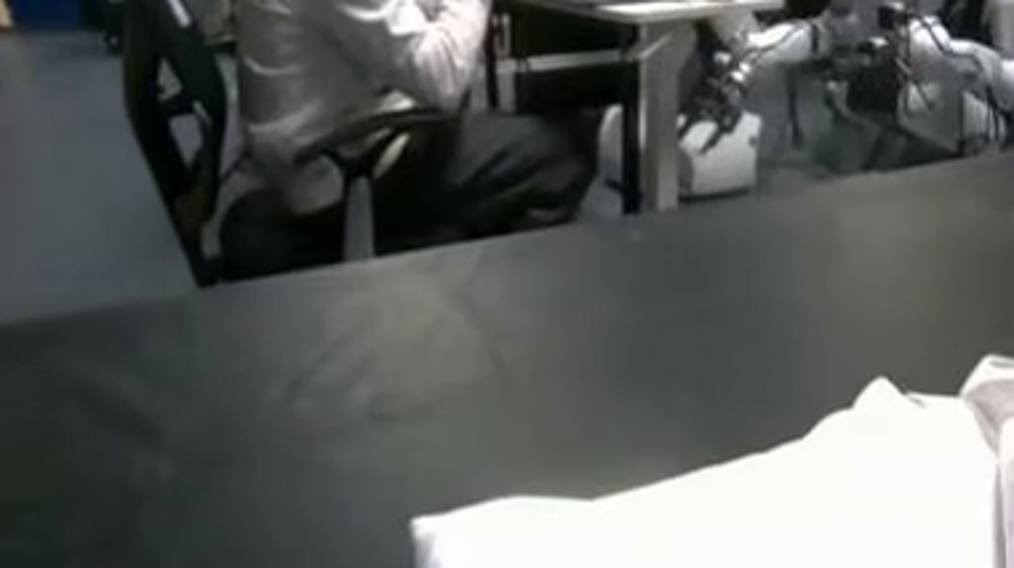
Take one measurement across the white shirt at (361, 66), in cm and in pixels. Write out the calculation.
Actual size ≈ 40.2 cm
Edge pixels: (238, 66), (476, 66)
Size in pixels = 476 − 238 = 238 px
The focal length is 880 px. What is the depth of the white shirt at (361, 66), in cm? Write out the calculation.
Depth = focal length × actual size / size in pixels = 880 × 40.2 / 238 = 148.6 cm
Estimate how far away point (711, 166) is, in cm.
293.7
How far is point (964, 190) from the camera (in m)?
0.687
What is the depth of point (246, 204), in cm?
165.0
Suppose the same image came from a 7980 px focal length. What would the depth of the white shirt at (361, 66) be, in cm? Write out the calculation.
Depth = focal length × actual size / size in pixels = 7980 × 40.2 / 238 = 1347.9 cm
